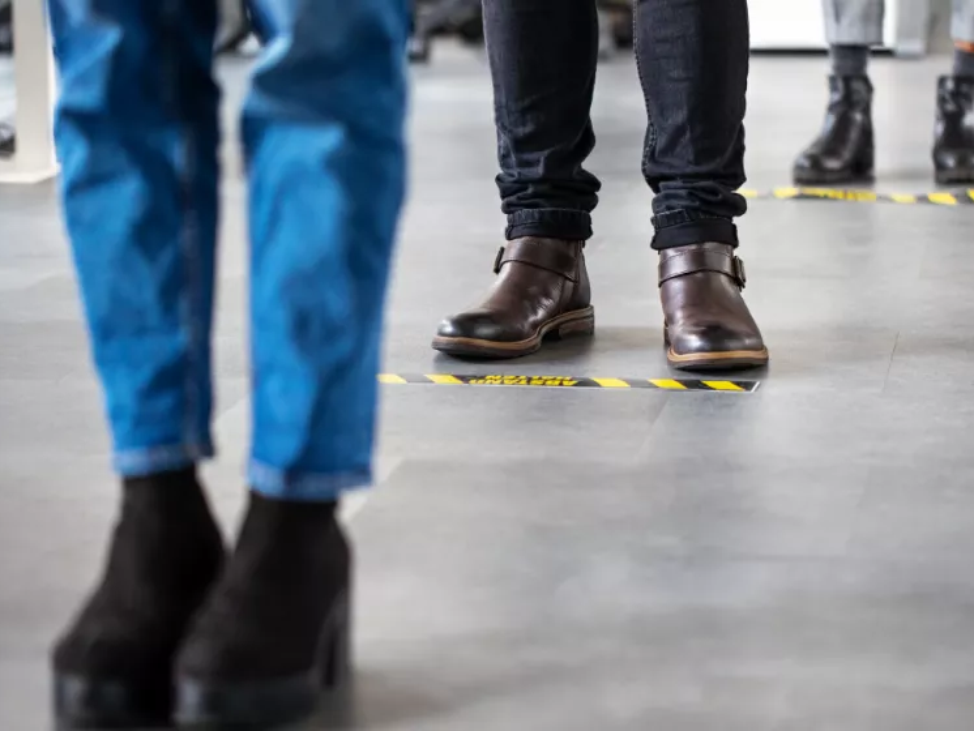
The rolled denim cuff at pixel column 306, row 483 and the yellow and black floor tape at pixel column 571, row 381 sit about 1.3 m from each other.
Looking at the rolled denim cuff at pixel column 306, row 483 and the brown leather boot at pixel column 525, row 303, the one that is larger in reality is the brown leather boot.
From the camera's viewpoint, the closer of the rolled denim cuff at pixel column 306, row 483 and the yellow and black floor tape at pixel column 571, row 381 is the rolled denim cuff.
